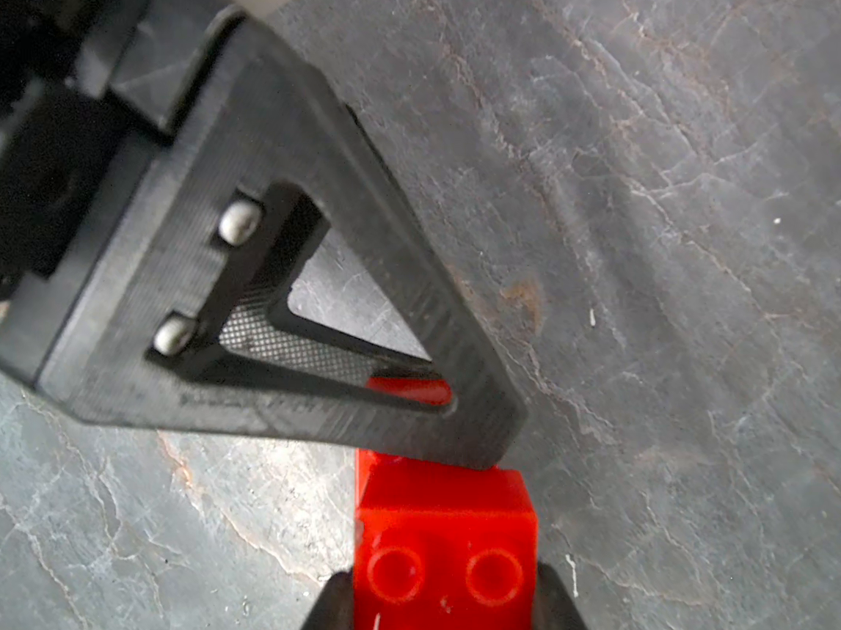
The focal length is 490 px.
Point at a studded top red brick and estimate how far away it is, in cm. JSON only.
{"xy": [444, 535], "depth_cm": 8.4}
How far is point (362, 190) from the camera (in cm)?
8.0
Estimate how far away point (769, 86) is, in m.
0.175
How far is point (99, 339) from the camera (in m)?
0.077
